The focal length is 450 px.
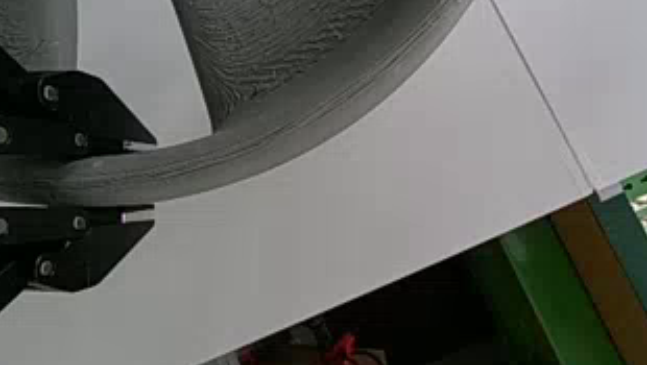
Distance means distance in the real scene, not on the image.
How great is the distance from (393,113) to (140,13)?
0.904 feet

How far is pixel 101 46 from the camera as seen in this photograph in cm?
46.3

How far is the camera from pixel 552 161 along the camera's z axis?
369 millimetres

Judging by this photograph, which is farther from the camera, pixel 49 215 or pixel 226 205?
pixel 226 205

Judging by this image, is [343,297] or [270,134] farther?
[343,297]

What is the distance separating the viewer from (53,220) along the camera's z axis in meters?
0.110

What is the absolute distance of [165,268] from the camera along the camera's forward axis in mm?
429

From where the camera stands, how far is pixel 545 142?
14.60 inches

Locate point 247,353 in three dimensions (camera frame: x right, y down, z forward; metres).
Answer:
(-0.138, 0.311, 0.822)

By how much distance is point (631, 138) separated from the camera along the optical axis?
0.359 metres

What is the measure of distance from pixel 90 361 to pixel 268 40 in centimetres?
42.2

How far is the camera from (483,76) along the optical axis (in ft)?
1.261

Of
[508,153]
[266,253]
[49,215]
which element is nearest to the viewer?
[49,215]

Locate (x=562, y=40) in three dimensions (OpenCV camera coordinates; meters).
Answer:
(0.203, -0.121, 0.374)

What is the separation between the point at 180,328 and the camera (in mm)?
422

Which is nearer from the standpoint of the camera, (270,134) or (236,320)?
(270,134)

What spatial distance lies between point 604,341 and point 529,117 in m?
0.269

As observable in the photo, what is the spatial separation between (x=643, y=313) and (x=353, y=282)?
0.782ft

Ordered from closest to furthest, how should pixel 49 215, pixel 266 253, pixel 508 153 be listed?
pixel 49 215 → pixel 508 153 → pixel 266 253

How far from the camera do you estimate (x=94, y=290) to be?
442 millimetres

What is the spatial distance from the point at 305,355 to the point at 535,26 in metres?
0.649

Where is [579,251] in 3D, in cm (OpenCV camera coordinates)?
(25.8, 7.0, 44.5)
